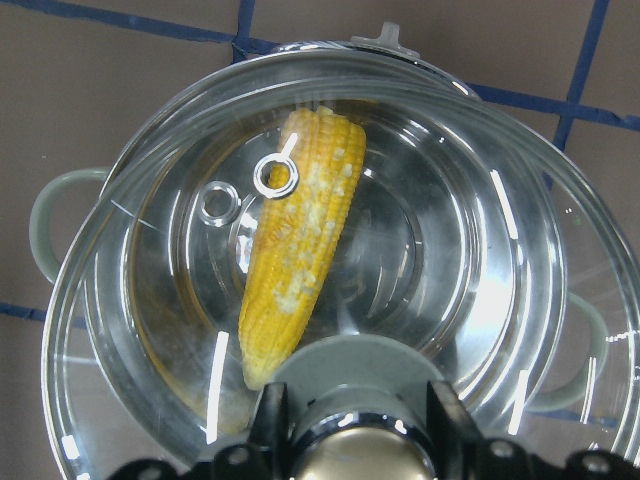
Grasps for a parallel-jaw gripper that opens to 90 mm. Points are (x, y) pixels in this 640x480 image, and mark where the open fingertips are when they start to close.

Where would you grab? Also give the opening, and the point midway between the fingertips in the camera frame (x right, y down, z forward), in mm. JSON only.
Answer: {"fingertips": [[67, 271], [113, 148]], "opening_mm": 78, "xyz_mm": [-132, -16, 263]}

